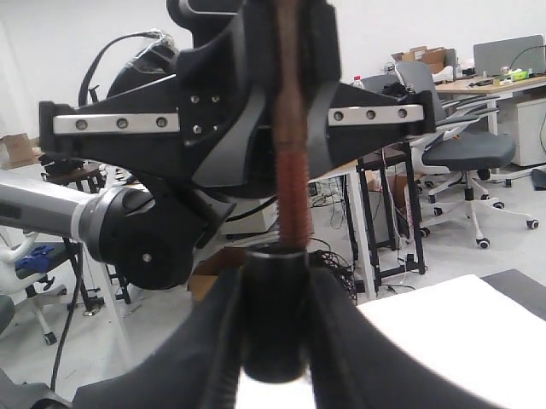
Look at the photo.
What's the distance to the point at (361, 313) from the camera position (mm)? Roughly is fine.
92
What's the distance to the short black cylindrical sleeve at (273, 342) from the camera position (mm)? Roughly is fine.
105
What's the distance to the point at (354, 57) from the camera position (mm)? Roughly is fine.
4218
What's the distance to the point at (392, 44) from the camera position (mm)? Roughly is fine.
4236
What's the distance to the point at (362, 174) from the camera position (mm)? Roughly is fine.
2122
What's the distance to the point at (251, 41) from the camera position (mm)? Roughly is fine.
110
